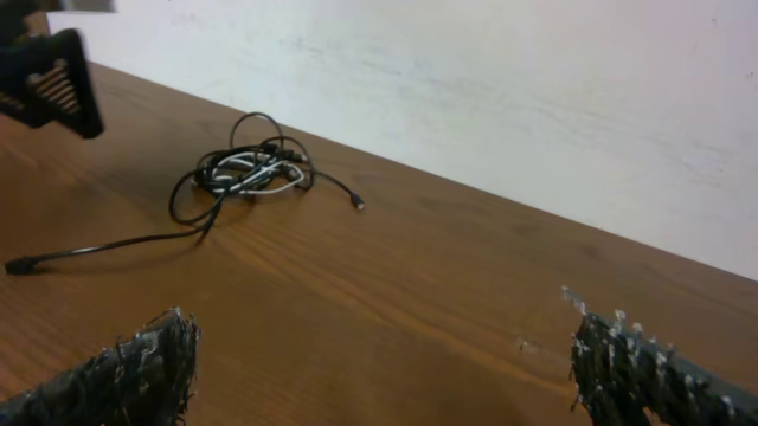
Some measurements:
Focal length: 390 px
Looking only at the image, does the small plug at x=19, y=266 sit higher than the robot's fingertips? yes
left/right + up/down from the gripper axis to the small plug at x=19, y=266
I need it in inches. left: 11.4 and down: 3.9
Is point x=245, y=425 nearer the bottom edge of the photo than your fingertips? yes
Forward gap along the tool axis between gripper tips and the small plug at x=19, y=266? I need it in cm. 18.9
